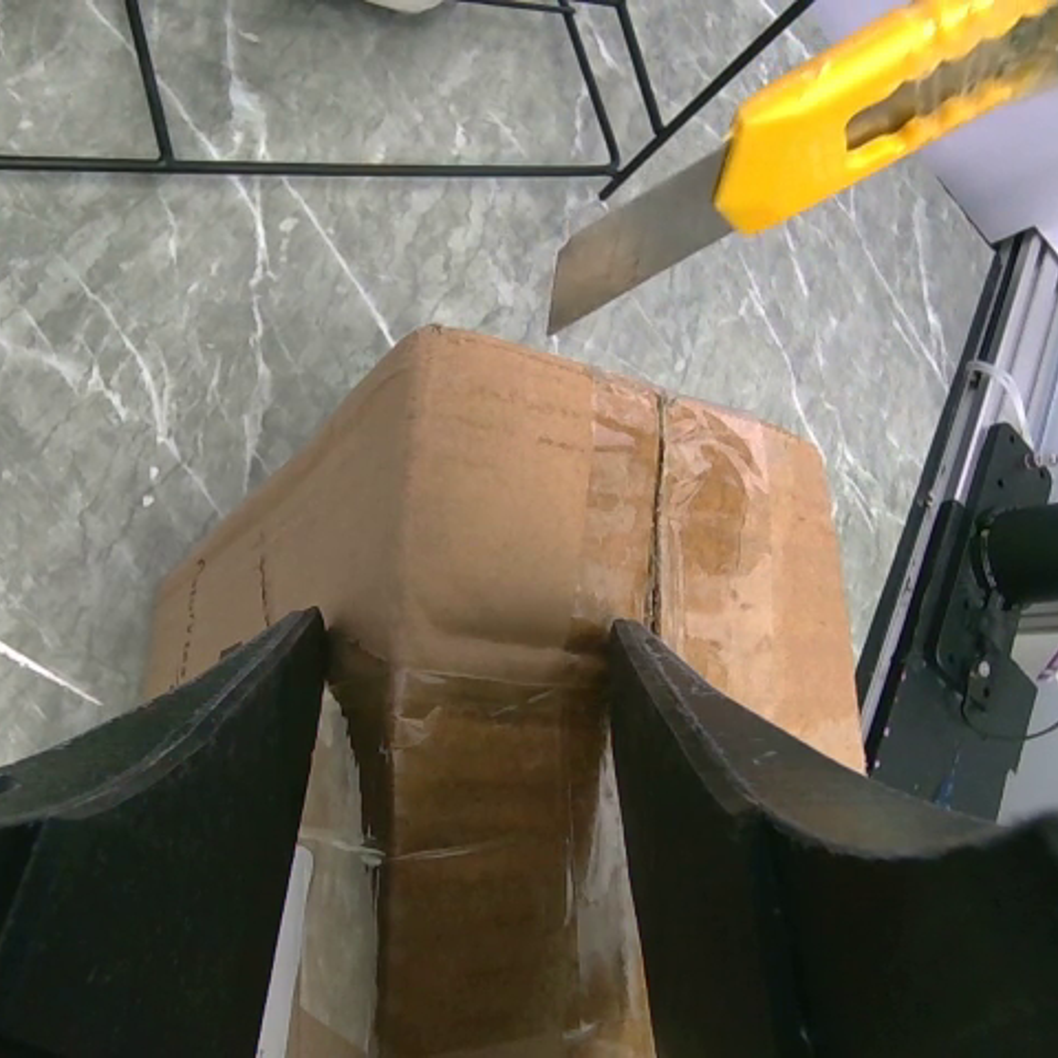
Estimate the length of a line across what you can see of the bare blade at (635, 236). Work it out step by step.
Real size ≈ 1.1 cm
Endpoints: (619, 210), (656, 272)
Apparent size = sqrt((656 - 619)^2 + (272 - 210)^2) = 72 px
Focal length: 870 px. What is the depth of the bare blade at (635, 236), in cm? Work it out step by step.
Distance = focal length * real size / apparent size = 870 * 1.1 / 72 = 13.3 cm
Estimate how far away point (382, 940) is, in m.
0.12
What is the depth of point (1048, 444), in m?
0.64
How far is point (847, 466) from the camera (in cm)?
52.2
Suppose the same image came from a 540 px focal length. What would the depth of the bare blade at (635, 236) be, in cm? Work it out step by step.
Distance = focal length * real size / apparent size = 540 * 1.1 / 72 = 8.2 cm
